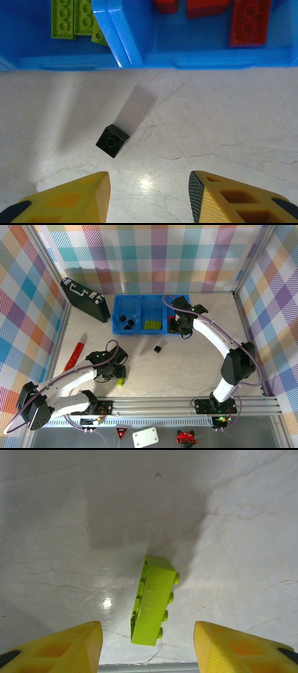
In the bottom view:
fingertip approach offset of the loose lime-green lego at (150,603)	0.03 metres.
